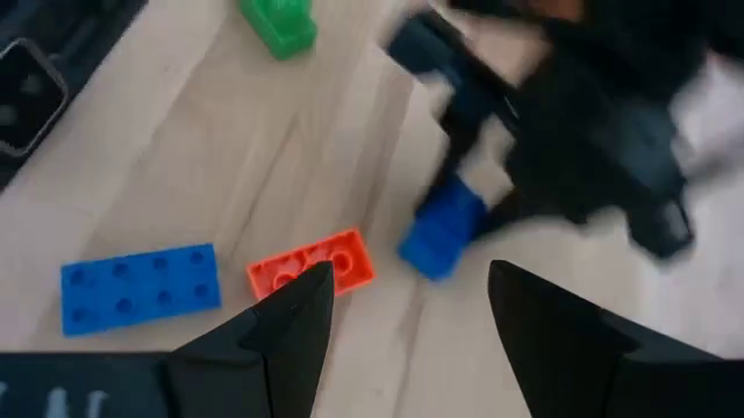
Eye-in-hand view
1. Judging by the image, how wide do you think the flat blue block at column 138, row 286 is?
The flat blue block at column 138, row 286 is roughly 3.1 centimeters across.
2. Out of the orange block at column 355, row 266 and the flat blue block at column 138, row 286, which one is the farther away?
Of the orange block at column 355, row 266 and the flat blue block at column 138, row 286, the one sitting further away is the orange block.
